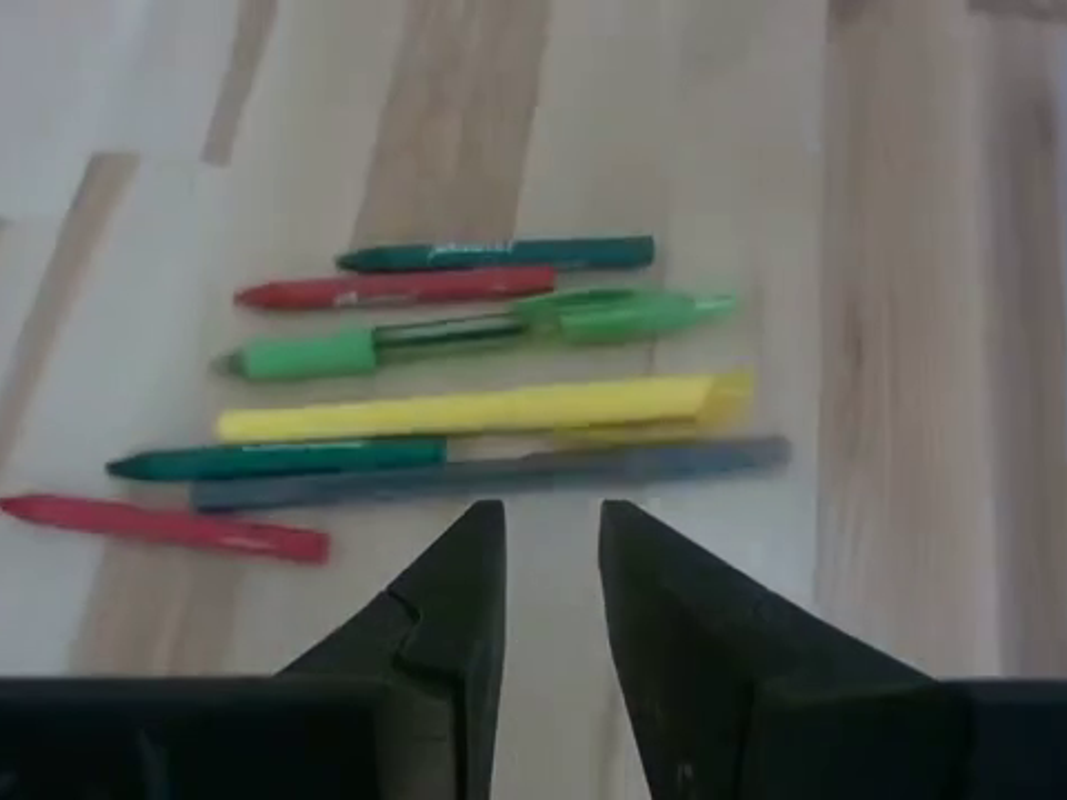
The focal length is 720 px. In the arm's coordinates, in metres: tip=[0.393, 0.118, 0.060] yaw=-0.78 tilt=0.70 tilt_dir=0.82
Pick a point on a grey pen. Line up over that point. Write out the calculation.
Grey pen: at (696, 458)
Going straight down, the gripper lands at: (537, 580)
Error right in the image ~ 0.041 m
Error up in the image ~ 0.031 m
Image right, in the arm's axes = (cos(yaw), sin(yaw)) = (cos(-0.78), sin(-0.78)) = (0.711, -0.703)
Image up, in the arm's axes = (-sin(yaw), cos(yaw)) = (0.703, 0.711)
Move = error right * image right + error up * image up = 0.041 * (0.711, -0.703) + 0.031 * (0.703, 0.711) = (0.051, -0.007) m
Goal = tip + move = (0.393, 0.118) + (0.051, -0.007) = (0.444, 0.111) m
Length of the move = sqrt(0.051**2 + (-0.007)**2) = 0.051 m
Lined up before the move (within 0.02 m)? 0.051 >= 0.02, so no
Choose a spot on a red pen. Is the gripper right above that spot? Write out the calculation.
Red pen: at (110, 518)
Going straight down, the gripper lands at: (537, 580)
Error right in the image ~ -0.108 m
Error up in the image ~ 0.015 m
Image right, in the arm's axes = (cos(yaw), sin(yaw)) = (cos(-0.78), sin(-0.78)) = (0.711, -0.703)
Image up, in the arm's axes = (-sin(yaw), cos(yaw)) = (0.703, 0.711)
Move = error right * image right + error up * image up = -0.108 * (0.711, -0.703) + 0.015 * (0.703, 0.711) = (-0.066, 0.087) m
Goal = tip + move = (0.393, 0.118) + (-0.066, 0.087) = (0.327, 0.205) m
Length of the move = sqrt((-0.066)**2 + 0.087**2) = 0.109 m
Lined up (within 0.02 m)? 0.109 >= 0.02, so no
